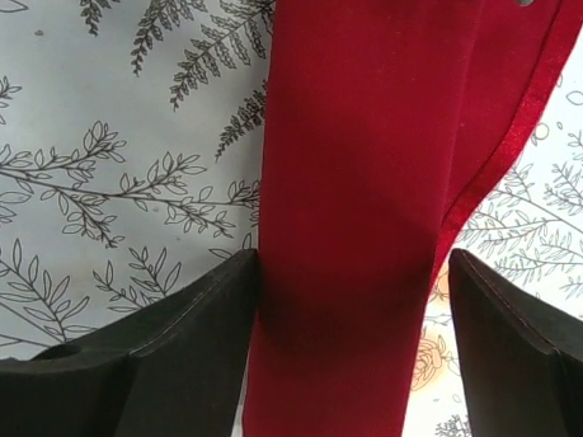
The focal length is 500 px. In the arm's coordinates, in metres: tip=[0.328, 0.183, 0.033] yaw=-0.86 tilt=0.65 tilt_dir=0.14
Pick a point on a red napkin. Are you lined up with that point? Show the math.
Red napkin: at (414, 76)
Spot straight below the gripper: (352, 261)
Offset right in the image ≈ 0.013 m
Offset up in the image ≈ 0.055 m
Image right, in the arm's axes = (cos(yaw), sin(yaw)) = (cos(-0.86), sin(-0.86)) = (0.652, -0.758)
Image up, in the arm's axes = (-sin(yaw), cos(yaw)) = (0.758, 0.652)
Move = offset right × image right + offset up × image up = 0.013 × (0.652, -0.758) + 0.055 × (0.758, 0.652) = (0.050, 0.026) m
Goal = tip + move = (0.328, 0.183) + (0.050, 0.026) = (0.378, 0.209) m
Length of the move = √(0.050² + 0.026²) = 0.056 m
Lined up (within 0.02 m)? 0.056 ≥ 0.02, so no
